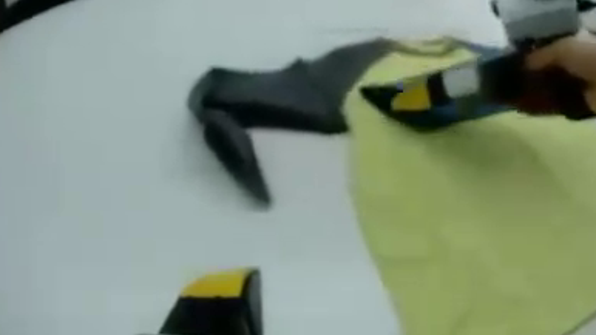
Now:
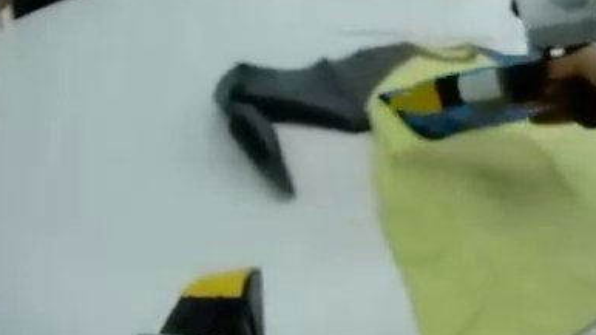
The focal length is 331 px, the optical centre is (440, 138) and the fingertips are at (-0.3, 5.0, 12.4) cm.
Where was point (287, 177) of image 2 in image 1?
[263, 184]
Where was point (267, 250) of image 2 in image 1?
[249, 255]
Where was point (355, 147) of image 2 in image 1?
[332, 149]
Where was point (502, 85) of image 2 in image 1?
[481, 80]
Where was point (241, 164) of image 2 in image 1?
[216, 171]
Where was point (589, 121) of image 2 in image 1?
[570, 112]
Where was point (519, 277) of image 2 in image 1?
[507, 276]
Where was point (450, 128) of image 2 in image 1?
[429, 126]
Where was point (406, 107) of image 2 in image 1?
[384, 106]
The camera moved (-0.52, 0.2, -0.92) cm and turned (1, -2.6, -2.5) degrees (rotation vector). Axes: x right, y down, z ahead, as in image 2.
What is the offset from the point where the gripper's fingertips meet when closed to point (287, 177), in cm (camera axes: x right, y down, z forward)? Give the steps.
Match in image 1: (263, 184)
Lens distortion: too large to triangulate
Depth by eye ≈ 24.1 cm
Right of the camera ≈ -12.1 cm
Down from the camera ≈ 3.1 cm
Offset = (right, down, depth) - fingertips = (-12.1, 3.1, 24.1) - (-0.3, 5.0, 12.4) = (-11.8, -1.9, 11.7) cm
Would closing now pinch that exact spot? no
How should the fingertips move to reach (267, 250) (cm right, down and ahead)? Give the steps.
Match in image 1: (249, 255)
Lens distortion: too large to triangulate
Depth by eye ≈ 19.4 cm
Right of the camera ≈ -11.8 cm
Down from the camera ≈ 7.7 cm
Offset = (right, down, depth) - fingertips = (-11.8, 7.7, 19.4) - (-0.3, 5.0, 12.4) = (-11.5, 2.7, 7.0) cm
Would closing now pinch that exact spot? no
